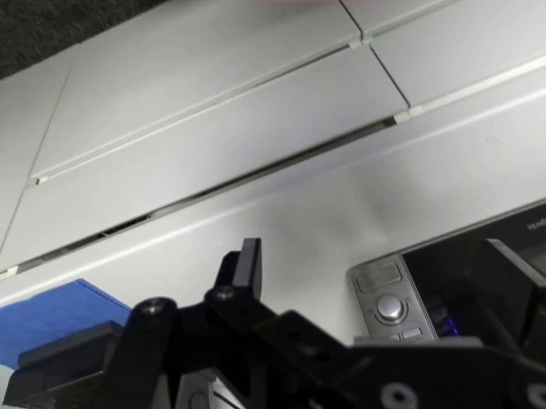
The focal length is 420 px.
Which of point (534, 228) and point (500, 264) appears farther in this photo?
point (534, 228)

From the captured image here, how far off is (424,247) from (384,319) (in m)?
0.12

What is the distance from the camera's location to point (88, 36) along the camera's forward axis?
115.6 cm

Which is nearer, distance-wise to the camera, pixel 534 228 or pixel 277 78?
pixel 534 228

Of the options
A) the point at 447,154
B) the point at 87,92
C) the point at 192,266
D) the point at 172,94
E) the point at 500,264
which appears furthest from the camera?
the point at 87,92

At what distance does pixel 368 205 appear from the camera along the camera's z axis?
476mm

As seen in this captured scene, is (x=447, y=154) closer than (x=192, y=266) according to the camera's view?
Yes

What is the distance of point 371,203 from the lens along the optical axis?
47.4 cm

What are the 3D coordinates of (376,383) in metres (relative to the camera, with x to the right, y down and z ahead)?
(0.019, 0.033, 0.077)

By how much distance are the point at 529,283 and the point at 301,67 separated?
53.0 centimetres

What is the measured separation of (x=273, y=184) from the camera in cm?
46.5

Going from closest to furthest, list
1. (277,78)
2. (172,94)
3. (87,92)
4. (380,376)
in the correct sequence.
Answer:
1. (380,376)
2. (277,78)
3. (172,94)
4. (87,92)

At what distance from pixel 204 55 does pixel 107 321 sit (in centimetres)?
47.5

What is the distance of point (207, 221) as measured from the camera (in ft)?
1.53

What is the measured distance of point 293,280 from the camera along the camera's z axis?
0.57 metres

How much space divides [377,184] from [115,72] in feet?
2.17

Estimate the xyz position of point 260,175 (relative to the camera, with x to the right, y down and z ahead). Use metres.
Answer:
(-0.015, -0.034, 0.492)

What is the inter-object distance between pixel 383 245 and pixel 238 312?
0.46m

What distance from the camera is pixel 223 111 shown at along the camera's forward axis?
611mm

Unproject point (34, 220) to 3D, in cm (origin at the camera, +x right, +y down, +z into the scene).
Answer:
(-34.5, 2.3, 62.5)

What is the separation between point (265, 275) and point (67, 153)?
16.46 inches

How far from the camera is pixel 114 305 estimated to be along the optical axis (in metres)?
0.56

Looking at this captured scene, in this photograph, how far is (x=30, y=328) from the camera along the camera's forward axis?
56.9 centimetres
